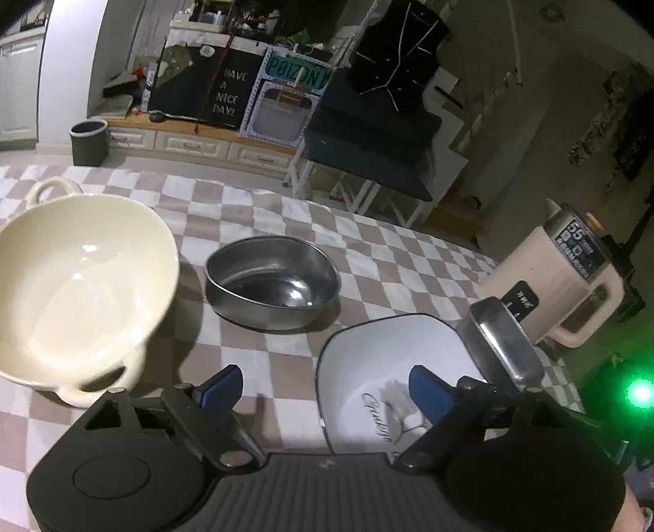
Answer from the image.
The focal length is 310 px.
Question: Which one is deeper in the image, pixel 489,173 or the cloth @ 286,221?
a. pixel 489,173 b. the cloth @ 286,221
Answer: a

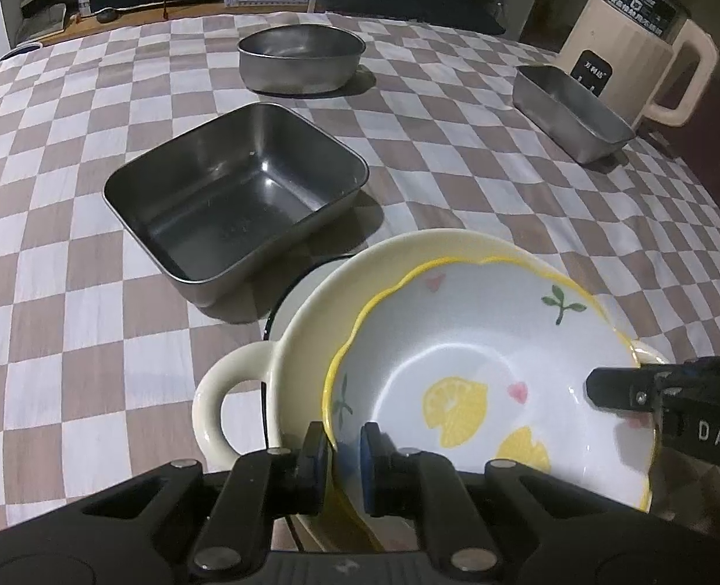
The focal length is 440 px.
Question: Which one is deeper in the image, the narrow steel tray @ 570,121 or the round steel bowl @ 301,61?
a. the narrow steel tray b. the round steel bowl
Answer: a

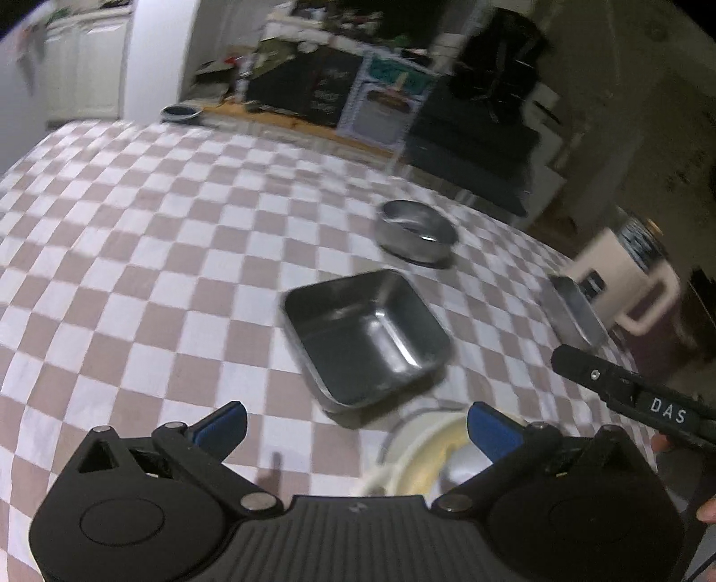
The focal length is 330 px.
Question: Which one is deeper in the image, the cream two-handled bowl @ 421,461 or the checked tablecloth @ 134,269?
a. the cream two-handled bowl b. the checked tablecloth
Answer: b

